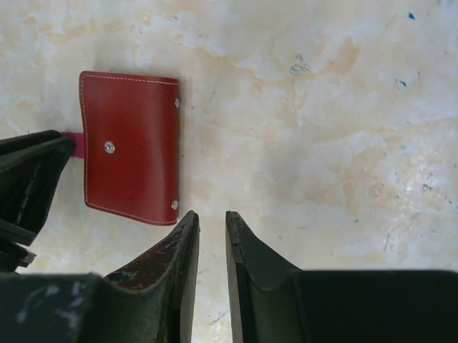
Right now, the small red booklet-style card holder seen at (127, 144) is 11 cm from the gripper tips.
